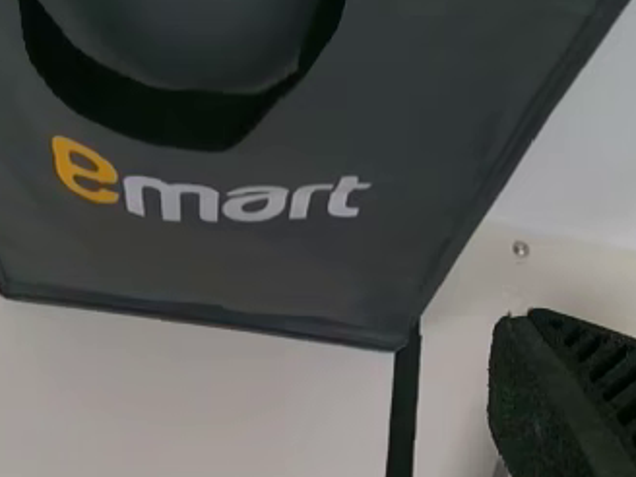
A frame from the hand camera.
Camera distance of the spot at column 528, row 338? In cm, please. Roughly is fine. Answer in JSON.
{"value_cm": 11}

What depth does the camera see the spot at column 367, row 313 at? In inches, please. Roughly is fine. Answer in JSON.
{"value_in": 20}

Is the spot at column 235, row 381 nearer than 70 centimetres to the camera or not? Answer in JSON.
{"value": true}

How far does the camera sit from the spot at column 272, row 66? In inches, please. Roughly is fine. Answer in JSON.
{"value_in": 11}

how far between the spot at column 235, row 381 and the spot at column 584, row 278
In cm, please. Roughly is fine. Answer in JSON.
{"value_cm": 29}

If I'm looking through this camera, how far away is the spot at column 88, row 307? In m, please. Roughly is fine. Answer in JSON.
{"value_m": 0.53}

